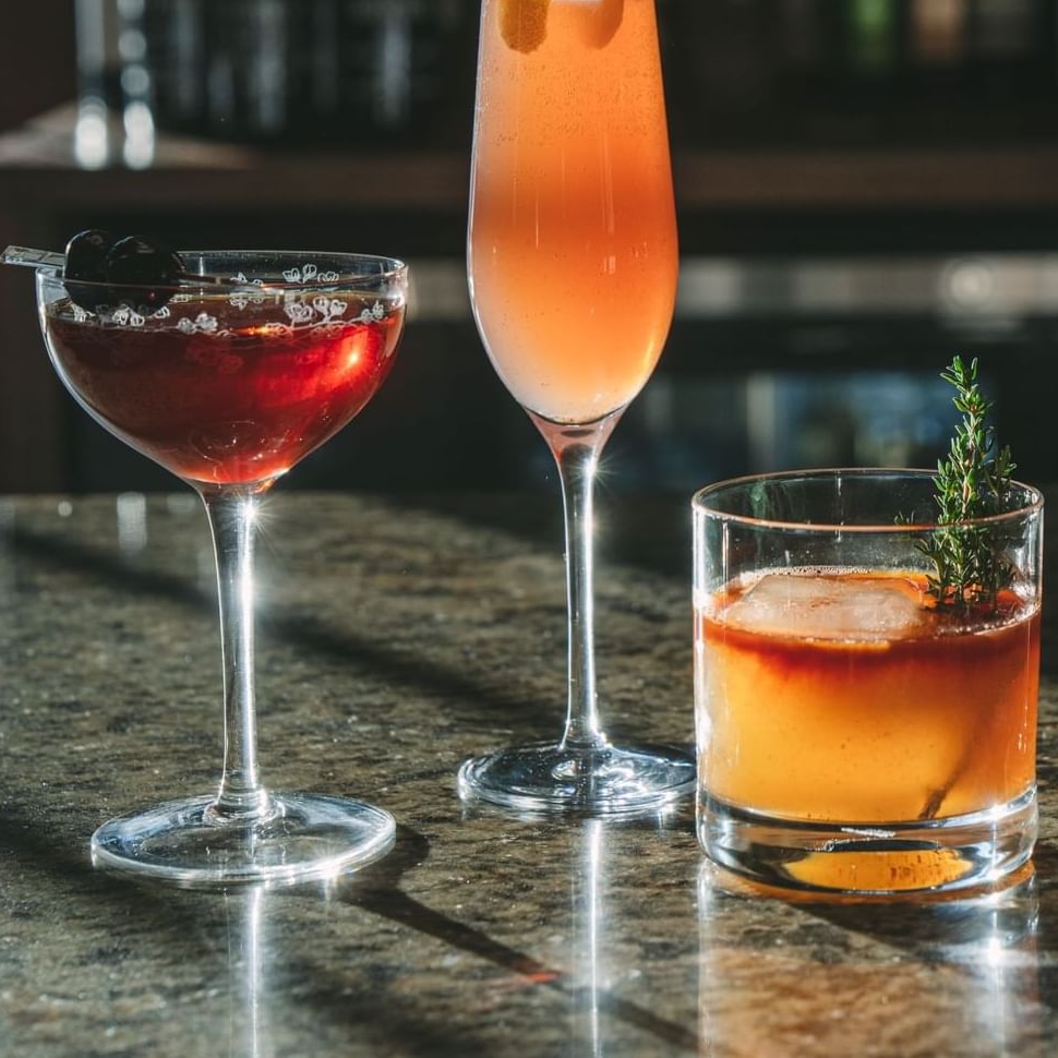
I need the length of the large ice cube. (in centimetres)
=> ~5.0 cm.
